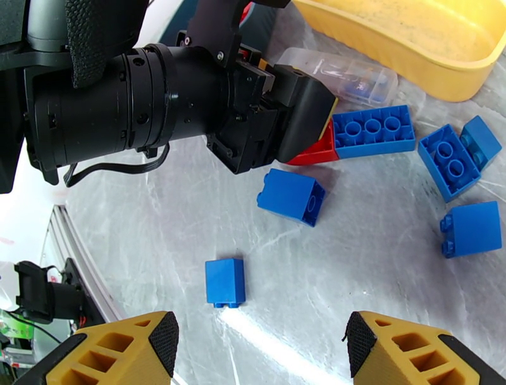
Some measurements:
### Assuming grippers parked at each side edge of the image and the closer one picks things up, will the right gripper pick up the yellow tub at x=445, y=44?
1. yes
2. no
1. yes

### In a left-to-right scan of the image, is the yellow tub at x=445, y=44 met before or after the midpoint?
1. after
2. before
1. after

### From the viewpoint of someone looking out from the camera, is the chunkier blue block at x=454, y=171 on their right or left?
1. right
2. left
1. right

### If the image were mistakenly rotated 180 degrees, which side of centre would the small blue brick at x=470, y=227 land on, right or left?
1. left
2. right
1. left

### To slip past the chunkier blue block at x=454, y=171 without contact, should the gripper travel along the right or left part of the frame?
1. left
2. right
1. left

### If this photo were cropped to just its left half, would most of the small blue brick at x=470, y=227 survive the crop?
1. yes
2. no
2. no

